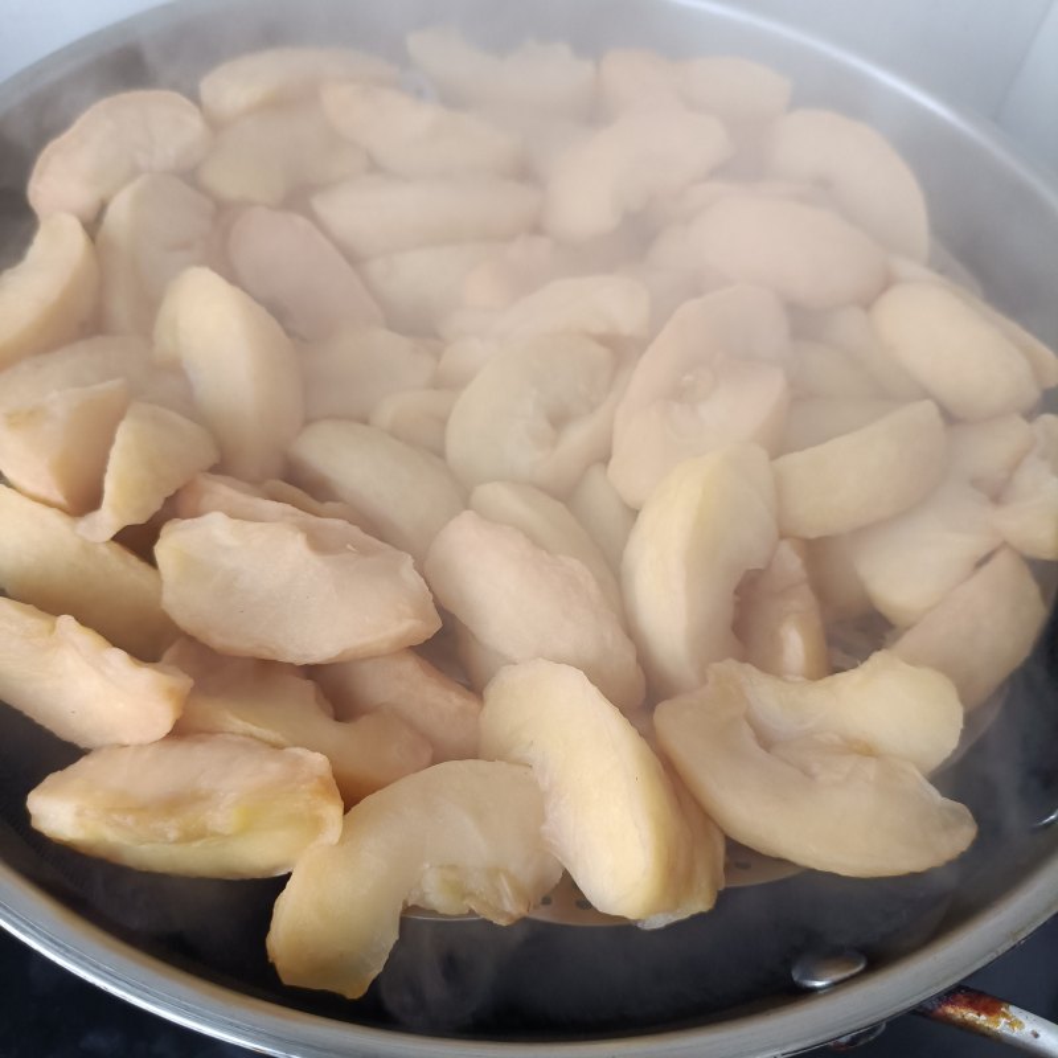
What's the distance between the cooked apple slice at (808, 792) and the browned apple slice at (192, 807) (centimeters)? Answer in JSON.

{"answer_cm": 12.7}

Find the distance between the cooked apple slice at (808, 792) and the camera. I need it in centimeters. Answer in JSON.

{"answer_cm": 33.2}

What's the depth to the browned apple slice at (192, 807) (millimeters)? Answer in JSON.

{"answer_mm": 308}

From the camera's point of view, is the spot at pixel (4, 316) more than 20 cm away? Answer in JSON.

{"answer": true}

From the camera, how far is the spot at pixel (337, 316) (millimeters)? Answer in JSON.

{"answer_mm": 430}

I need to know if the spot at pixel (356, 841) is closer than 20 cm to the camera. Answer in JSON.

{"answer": false}

